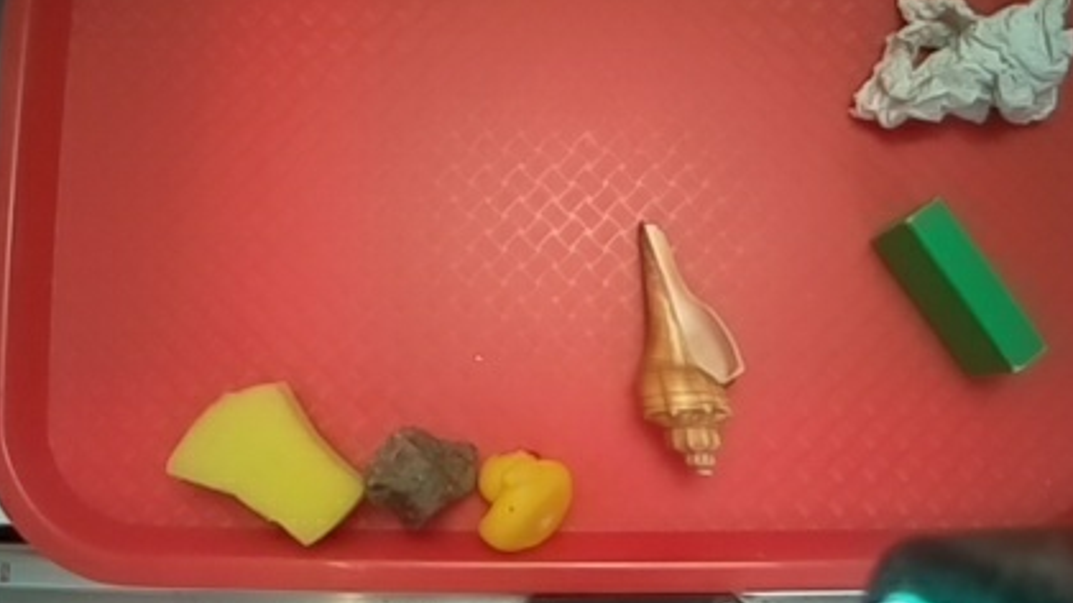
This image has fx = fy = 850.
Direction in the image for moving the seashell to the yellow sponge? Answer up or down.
Down
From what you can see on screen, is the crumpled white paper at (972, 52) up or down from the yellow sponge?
Up
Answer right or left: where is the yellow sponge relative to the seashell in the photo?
Left
